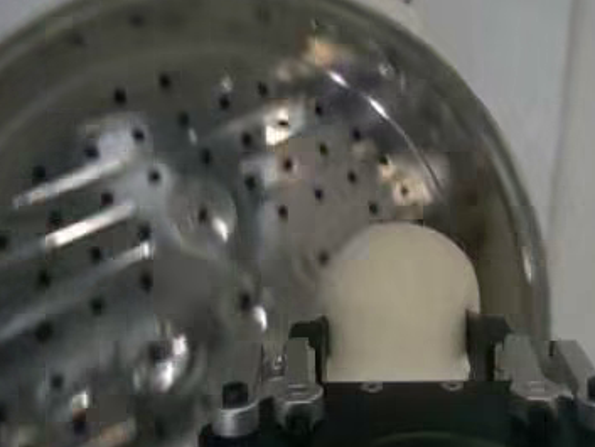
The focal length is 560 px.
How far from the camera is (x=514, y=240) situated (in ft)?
0.986

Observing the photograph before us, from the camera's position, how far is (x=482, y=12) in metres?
0.562

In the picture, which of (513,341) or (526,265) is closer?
(513,341)

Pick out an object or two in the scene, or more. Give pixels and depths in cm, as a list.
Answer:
- baozi (398, 296): 22.6 cm

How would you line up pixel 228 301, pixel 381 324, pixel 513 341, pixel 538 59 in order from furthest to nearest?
pixel 538 59 → pixel 228 301 → pixel 381 324 → pixel 513 341

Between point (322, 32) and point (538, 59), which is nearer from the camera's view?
point (322, 32)

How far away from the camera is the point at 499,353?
186mm

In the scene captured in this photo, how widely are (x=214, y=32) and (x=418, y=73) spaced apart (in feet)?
0.359

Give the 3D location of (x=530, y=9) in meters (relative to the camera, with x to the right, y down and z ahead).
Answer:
(0.259, -0.239, 0.583)

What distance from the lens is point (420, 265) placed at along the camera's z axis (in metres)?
0.229

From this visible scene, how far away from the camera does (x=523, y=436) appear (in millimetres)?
140

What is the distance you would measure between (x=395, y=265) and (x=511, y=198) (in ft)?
0.365

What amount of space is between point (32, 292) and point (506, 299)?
0.241m

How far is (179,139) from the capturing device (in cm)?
31.0

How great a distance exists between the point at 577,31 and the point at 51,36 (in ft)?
1.868

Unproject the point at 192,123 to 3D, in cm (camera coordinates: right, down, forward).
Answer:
(-5.6, -5.5, 31.3)

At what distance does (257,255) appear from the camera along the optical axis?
1.034 ft

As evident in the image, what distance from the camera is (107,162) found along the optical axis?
0.297 meters
